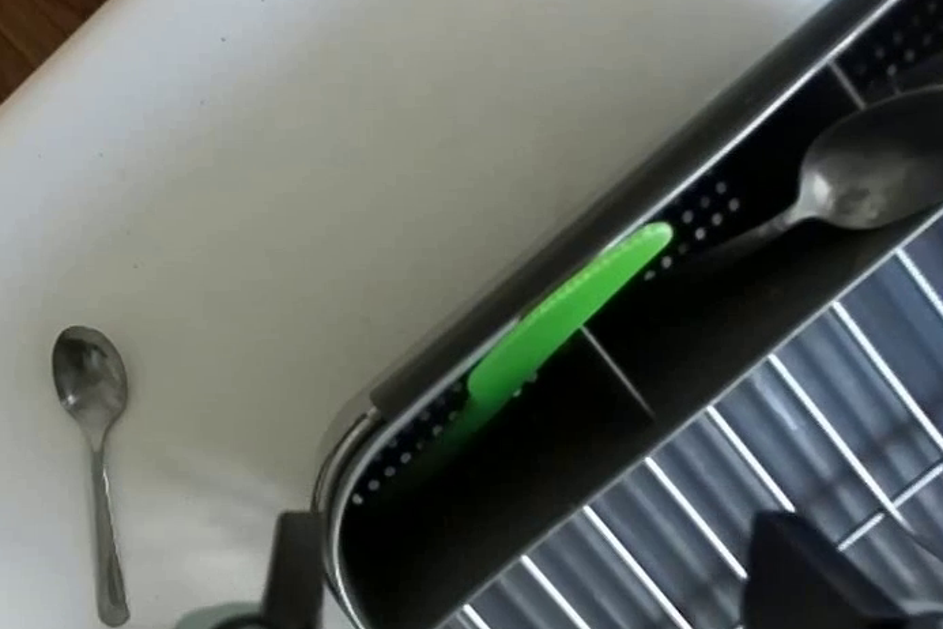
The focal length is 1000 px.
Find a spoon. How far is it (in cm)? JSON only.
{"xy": [900, 155], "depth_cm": 26.8}
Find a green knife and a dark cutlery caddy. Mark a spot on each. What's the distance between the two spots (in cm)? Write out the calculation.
Green knife: pixel (568, 317), depth ≈ 27.6 cm
Dark cutlery caddy: pixel (483, 539), depth ≈ 30.2 cm
Gap in the image plane ≈ 6.7 cm
Depth gap = 30.2 - 27.6 = 2.6 cm
Total distance = sqrt(gap in the image plane^2 + depth gap^2) = sqrt(6.7^2 + 2.6^2) = 7.2 cm
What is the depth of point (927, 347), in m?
0.39
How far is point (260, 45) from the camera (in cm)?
40.5
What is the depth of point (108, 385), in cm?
41.3
